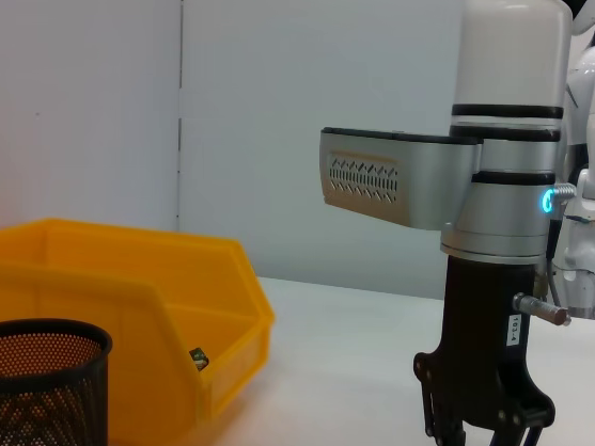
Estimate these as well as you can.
depth reading for the spot at pixel 518,187 (m) = 0.333
farther from lens, the spot at pixel 570,161 or the spot at pixel 142,212 = spot at pixel 570,161
proximity winner the spot at pixel 332,93 vs the spot at pixel 397,405 = spot at pixel 397,405
nearer item, the spot at pixel 278,49 vs the spot at pixel 582,101 = spot at pixel 278,49
